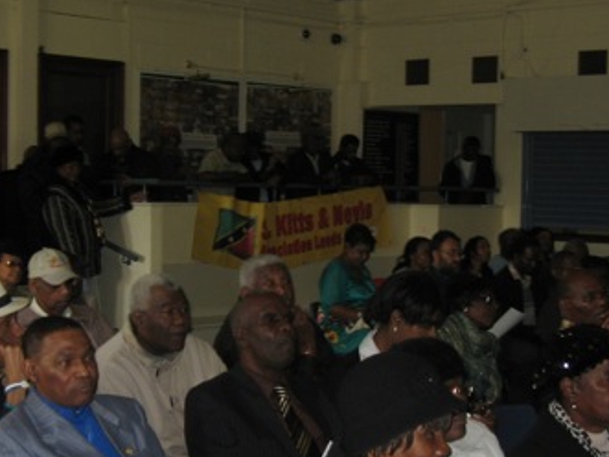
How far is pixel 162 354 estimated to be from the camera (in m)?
4.89

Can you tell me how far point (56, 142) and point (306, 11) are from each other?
5.16 meters

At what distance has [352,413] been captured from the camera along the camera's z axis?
262 cm

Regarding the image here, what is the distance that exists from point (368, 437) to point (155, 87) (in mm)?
10998

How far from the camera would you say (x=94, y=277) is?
10.5 meters

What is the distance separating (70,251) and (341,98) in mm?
6123

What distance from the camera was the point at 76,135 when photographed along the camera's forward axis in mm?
11530

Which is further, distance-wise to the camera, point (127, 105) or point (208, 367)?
point (127, 105)

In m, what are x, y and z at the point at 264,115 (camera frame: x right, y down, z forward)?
(-0.44, -1.22, 14.34)

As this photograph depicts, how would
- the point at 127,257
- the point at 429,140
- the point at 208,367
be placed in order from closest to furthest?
the point at 208,367 → the point at 127,257 → the point at 429,140

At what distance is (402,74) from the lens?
49.8 ft

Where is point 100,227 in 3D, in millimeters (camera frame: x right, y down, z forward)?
(-1591, -5, 10345)

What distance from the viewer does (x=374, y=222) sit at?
41.6 ft

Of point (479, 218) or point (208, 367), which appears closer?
point (208, 367)

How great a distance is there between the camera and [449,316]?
591 cm

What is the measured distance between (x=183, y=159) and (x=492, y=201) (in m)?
3.60

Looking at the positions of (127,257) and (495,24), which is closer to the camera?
(127,257)

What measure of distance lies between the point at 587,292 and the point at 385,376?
316cm

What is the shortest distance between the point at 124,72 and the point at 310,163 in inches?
82.4

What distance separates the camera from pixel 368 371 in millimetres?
2663

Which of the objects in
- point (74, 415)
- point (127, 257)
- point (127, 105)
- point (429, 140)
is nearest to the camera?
point (74, 415)

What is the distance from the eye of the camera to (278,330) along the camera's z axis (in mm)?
4227

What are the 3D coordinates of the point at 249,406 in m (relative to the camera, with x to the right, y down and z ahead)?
(-0.17, 0.55, 4.07)
